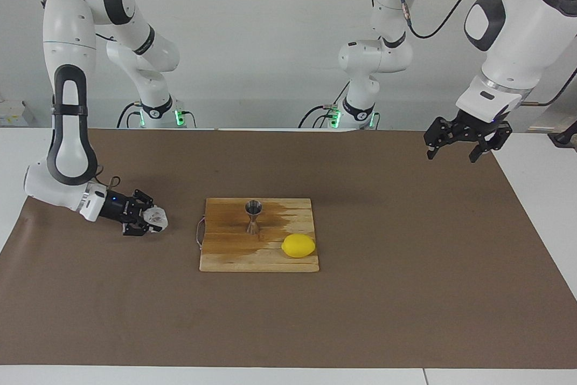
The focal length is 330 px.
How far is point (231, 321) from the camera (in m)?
0.84
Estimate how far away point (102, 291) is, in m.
0.88
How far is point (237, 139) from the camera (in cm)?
121.5
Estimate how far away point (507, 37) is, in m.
0.51
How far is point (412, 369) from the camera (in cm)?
77.6
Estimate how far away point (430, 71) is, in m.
1.78
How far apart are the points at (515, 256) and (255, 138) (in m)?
0.88
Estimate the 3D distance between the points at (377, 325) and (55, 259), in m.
0.89
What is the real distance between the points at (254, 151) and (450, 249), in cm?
68.7
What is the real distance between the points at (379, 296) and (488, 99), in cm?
54.6
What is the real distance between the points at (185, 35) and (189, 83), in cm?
27.5
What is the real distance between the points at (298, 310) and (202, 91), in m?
1.40
